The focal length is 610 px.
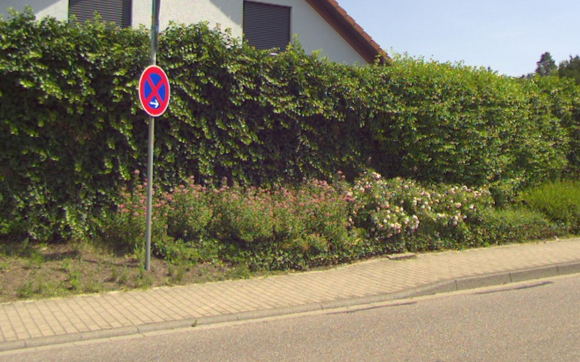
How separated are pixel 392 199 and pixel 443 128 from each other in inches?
83.4

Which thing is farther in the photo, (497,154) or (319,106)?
(497,154)

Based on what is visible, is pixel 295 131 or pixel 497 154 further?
pixel 497 154

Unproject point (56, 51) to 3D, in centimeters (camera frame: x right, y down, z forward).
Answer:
(-301, -160, 764)

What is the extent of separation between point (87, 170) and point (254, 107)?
8.93ft

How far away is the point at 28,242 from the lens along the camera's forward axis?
7.75 meters

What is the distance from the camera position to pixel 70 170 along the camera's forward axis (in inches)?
321

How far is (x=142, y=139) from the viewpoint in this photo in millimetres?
8574

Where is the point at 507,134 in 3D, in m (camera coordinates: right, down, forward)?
(4.29, -0.90, 12.22)

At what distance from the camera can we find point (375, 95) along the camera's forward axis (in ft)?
34.5

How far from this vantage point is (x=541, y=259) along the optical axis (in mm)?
8718

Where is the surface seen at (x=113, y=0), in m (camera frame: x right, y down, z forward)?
(-4.07, -4.00, 13.66)

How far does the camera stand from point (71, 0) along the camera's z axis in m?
13.2

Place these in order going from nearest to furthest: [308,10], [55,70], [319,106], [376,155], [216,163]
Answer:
[55,70] → [216,163] → [319,106] → [376,155] → [308,10]

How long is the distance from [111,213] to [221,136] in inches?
80.5

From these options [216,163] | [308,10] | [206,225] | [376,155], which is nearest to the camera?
[206,225]

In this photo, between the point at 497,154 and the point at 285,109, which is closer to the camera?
the point at 285,109

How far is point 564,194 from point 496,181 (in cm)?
122

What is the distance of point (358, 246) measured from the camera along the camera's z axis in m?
8.91

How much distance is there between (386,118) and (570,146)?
562 cm

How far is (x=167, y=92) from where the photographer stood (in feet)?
24.7

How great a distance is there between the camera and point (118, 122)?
322 inches

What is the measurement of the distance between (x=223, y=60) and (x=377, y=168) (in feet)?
11.7
